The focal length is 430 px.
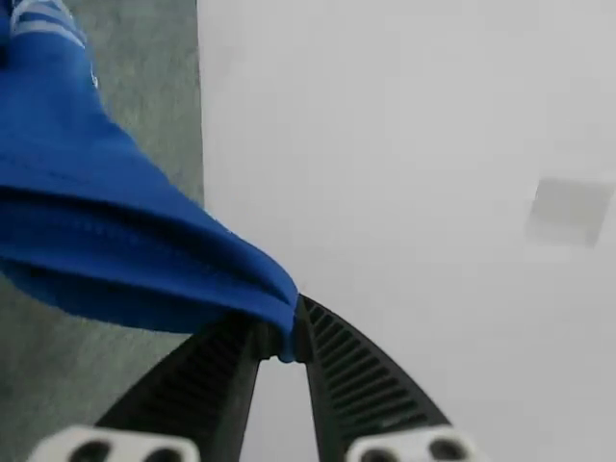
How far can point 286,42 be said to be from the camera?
441mm

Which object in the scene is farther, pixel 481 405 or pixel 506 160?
pixel 481 405

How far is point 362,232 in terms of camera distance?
1.540ft

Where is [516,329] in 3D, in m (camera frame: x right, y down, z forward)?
(0.205, 0.101, 0.449)

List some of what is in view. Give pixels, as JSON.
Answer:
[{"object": "blue shirt", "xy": [126, 261]}]

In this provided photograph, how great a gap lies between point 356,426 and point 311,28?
16.65 inches

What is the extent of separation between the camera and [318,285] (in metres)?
0.493

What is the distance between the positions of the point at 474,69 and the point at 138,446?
0.418 m

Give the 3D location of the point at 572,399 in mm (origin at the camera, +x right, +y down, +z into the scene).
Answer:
(264, 175, 451)

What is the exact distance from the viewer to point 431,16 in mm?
402

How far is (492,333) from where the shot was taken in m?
0.455

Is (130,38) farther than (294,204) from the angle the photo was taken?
No

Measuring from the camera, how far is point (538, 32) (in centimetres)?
38.2

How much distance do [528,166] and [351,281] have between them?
0.212 m

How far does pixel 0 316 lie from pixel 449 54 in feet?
1.355

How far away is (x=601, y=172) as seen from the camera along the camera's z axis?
39.6 centimetres

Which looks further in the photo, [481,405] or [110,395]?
[481,405]

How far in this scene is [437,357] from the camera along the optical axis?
0.474 meters
